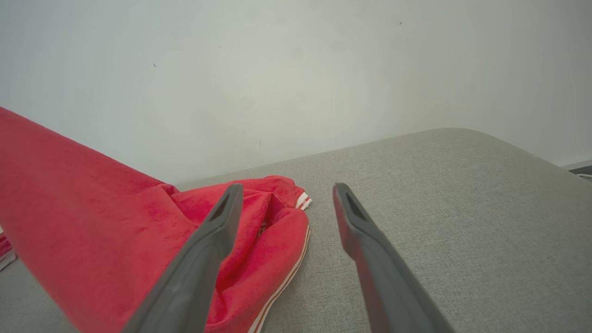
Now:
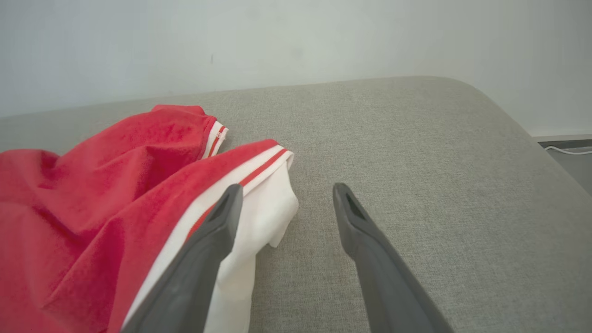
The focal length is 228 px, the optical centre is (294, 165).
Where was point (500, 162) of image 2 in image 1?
[508, 172]
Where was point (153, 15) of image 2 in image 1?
[220, 120]
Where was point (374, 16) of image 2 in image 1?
[379, 96]
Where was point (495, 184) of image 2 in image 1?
[508, 186]
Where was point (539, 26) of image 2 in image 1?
[514, 77]
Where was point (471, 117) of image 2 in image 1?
[476, 148]
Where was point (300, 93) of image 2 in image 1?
[336, 154]
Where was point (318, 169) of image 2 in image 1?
[365, 195]
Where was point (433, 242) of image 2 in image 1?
[468, 228]
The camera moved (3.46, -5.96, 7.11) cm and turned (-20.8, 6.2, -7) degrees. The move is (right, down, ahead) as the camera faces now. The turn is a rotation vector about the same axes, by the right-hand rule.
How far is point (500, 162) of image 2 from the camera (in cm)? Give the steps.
Match in image 1: (508, 172)
Lens distortion: too large to triangulate
Depth ≈ 21.7 cm
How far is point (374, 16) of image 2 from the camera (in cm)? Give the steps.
Match in image 1: (379, 96)
Lens distortion: small
Corrected for the turn = (379, 96) rotated by (20.8, -6.2, 7) degrees = (379, 7)
Parallax in y = 7 − 16 = -9 px, too small to triangulate
Depth ≈ 38.5 cm
